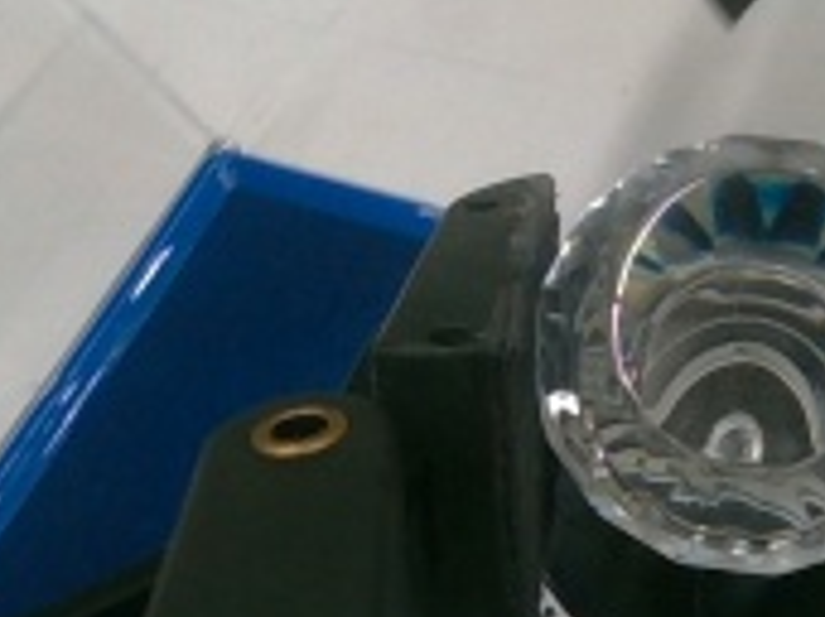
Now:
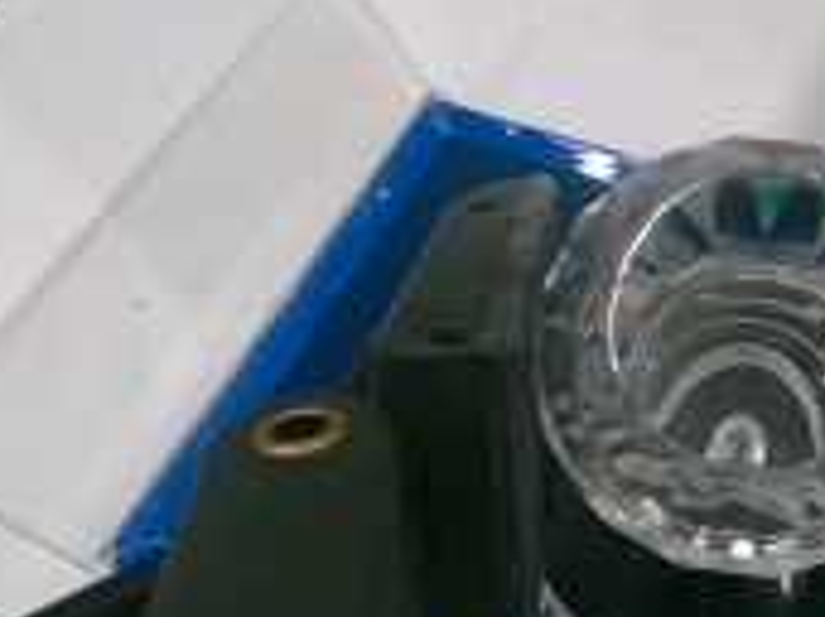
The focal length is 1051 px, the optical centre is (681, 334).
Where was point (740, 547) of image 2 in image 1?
moved
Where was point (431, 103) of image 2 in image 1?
[215, 154]
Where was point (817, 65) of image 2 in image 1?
[641, 93]
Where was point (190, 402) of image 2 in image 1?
out of view
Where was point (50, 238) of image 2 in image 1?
out of view
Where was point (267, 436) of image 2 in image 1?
on the gripper
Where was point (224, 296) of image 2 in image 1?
out of view
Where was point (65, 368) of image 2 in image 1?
out of view
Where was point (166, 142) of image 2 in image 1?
out of view
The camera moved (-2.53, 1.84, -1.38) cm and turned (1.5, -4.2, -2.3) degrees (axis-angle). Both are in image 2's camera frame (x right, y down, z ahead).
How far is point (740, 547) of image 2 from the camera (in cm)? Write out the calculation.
Same point in image 1: it moved, so can't triangulate
Estimated depth ≈ 8.8 cm
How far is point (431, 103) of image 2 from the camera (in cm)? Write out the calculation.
Same point in image 1: (215, 154)
Lens distortion: small
Corrected for the turn = (215, 154) rotated by (-1.5, 4.2, 2.3) degrees = (313, 171)
Disparity in x = 313 - 431 = -118 px
Pixels from centre = 313 - 681 = -368 px
Depth = (focal length × move right - pixels from centre × move ahead) / disparity = (1051 × (-2.53) - (-368) × (-1.38)) / (-118) = (-2659.03 - 507.84) / (-118) = -3166.87 / (-118) = 26.8 cm
